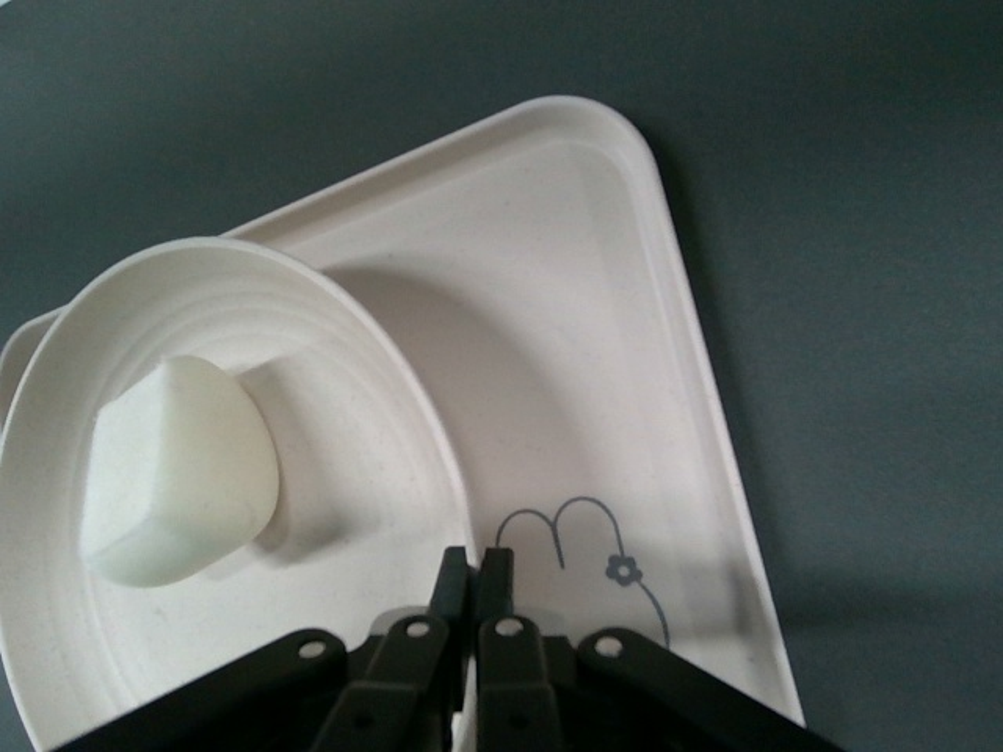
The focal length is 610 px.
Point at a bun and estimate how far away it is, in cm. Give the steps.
Location: (181, 469)
Opposite edges: (120, 397), (214, 562)
Apparent span = sqrt((214 - 120)**2 + (562 - 397)**2) = 190 px
Physical span ~ 5.1 cm
Distance from the camera = focal length * physical span / apparent span = 610 * 5.1 / 190 = 16.4 cm
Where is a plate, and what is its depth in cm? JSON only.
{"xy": [314, 278], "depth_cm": 15.4}
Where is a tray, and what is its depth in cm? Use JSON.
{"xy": [583, 300], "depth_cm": 18.3}
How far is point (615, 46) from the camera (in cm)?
18.7
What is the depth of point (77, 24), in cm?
27.9
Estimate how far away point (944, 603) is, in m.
0.153
